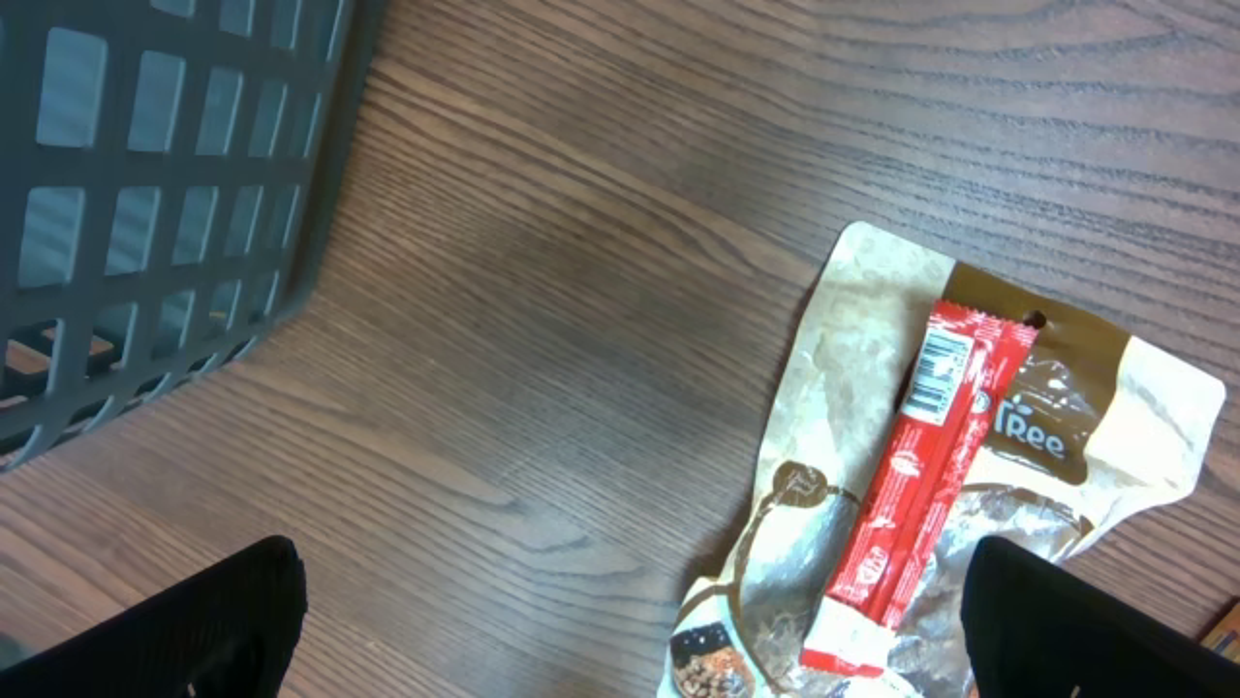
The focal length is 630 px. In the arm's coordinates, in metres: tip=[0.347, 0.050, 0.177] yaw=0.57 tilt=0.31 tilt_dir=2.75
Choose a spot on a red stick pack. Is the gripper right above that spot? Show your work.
Red stick pack: at (929, 475)
Spot straight below the gripper: (697, 346)
Offset right in the image ≈ 0.088 m
Offset up in the image ≈ -0.036 m
Image right, in the arm's axes = (cos(yaw), sin(yaw)) = (cos(0.57), sin(0.57)) = (0.842, 0.540)
Image up, in the arm's axes = (-sin(yaw), cos(yaw)) = (-0.540, 0.842)
Move = offset right · image right + offset up · image up = 0.088 · (0.842, 0.540) + (-0.036) · (-0.540, 0.842) = (0.094, 0.017) m
Goal = tip + move = (0.347, 0.050) + (0.094, 0.017) = (0.441, 0.067) m
Distance to move = √(0.094² + 0.017²) = 0.096 m
Lined up (within 0.02 m)? 0.096 ≥ 0.02, so no
